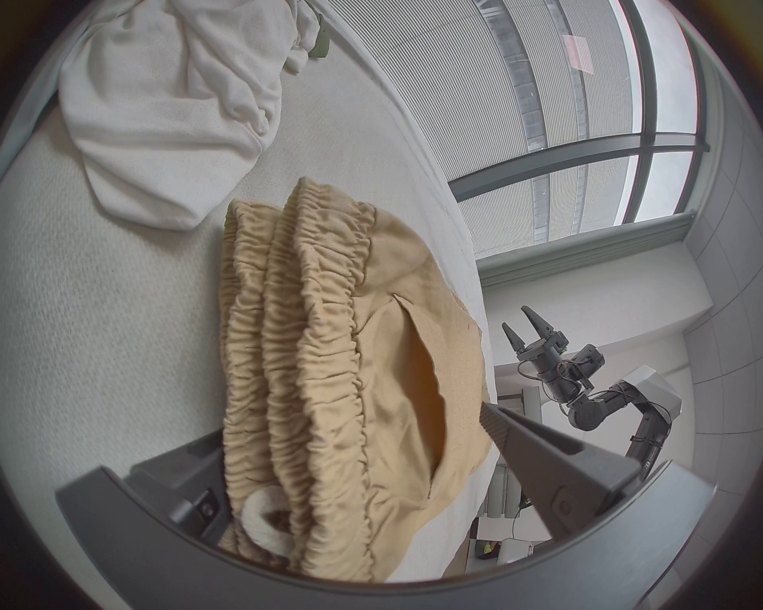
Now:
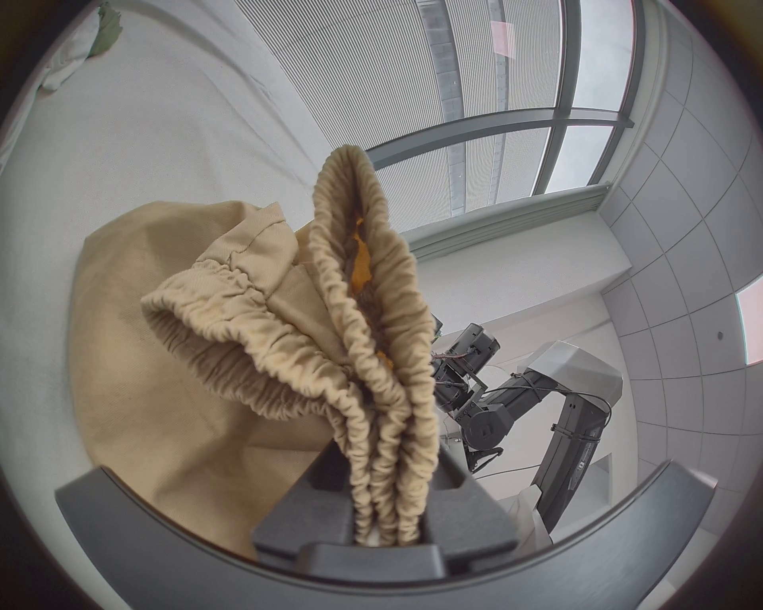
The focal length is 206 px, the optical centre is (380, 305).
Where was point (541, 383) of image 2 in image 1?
[629, 391]
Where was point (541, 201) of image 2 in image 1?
[629, 230]
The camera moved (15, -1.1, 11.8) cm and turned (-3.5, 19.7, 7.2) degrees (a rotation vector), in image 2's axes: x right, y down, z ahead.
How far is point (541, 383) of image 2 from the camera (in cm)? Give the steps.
Match in image 1: (629, 391)
Lens distortion: too large to triangulate
Estimated depth ≈ 22.1 cm
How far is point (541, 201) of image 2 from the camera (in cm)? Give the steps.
Match in image 1: (629, 230)
Lens distortion: too large to triangulate
Estimated depth ≈ 142.1 cm
